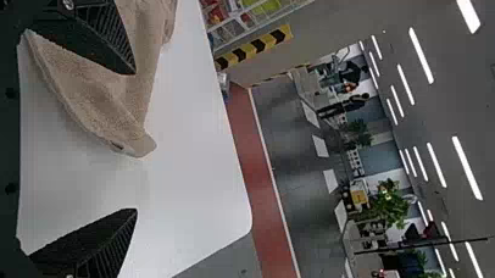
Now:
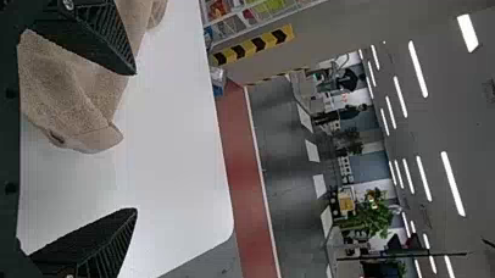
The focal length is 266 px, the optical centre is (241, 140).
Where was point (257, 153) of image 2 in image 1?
[266, 152]
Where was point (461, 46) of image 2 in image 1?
[463, 29]
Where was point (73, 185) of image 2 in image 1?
[116, 188]
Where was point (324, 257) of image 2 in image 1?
[342, 252]
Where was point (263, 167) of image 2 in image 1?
[273, 166]
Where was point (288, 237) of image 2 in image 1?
[303, 233]
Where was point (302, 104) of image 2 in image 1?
[307, 100]
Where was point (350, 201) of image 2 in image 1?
[363, 194]
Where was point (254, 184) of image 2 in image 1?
[265, 183]
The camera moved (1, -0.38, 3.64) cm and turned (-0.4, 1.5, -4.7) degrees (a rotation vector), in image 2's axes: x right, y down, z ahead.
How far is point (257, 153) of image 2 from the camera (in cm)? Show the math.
In image 1: (266, 152)
Lens distortion: small
Without the rotation = (266, 152) rotated by (0.4, -1.5, 4.7) degrees = (258, 152)
Parallax in x = 258 - 257 = 1 px, too small to triangulate
Depth: about 325.2 cm
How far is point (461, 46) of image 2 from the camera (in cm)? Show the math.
In image 1: (463, 29)
Lens distortion: small
Without the rotation = (463, 29) rotated by (0.4, -1.5, 4.7) degrees = (460, 47)
Parallax in x = 460 - 461 = -1 px, too small to triangulate
Depth: about 364.2 cm
